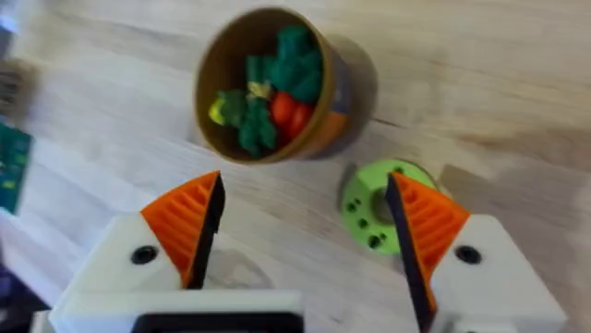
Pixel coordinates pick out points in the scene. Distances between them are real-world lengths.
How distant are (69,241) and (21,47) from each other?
41.5 cm

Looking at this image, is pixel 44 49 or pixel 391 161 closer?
pixel 391 161

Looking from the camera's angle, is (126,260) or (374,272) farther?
(374,272)

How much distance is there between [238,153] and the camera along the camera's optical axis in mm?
321

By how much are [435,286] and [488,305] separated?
0.59 inches

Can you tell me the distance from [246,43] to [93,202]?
0.398m

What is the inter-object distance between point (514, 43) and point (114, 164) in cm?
54.1

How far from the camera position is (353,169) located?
353mm

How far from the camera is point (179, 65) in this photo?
47.6 cm

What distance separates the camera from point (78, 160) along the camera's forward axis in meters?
0.574

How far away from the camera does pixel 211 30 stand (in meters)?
0.451

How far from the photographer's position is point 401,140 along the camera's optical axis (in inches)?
13.07

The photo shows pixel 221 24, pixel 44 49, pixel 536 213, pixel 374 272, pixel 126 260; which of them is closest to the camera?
pixel 126 260

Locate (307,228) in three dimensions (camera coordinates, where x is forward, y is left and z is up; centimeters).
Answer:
(37.4, -0.9, -7.3)

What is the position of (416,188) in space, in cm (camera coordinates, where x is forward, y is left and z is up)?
(16.1, -5.6, -1.3)

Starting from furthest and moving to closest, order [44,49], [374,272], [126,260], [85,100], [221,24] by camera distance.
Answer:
[44,49] > [85,100] > [221,24] > [374,272] > [126,260]

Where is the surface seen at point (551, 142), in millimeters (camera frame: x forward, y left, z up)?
(277, -207, 15)

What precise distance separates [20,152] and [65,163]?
145 mm

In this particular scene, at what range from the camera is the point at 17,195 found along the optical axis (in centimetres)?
66.2

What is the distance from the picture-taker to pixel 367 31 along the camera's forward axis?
0.353 metres

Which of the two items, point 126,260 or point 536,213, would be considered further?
point 536,213

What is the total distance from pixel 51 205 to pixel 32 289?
166mm

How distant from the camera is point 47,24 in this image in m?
0.642
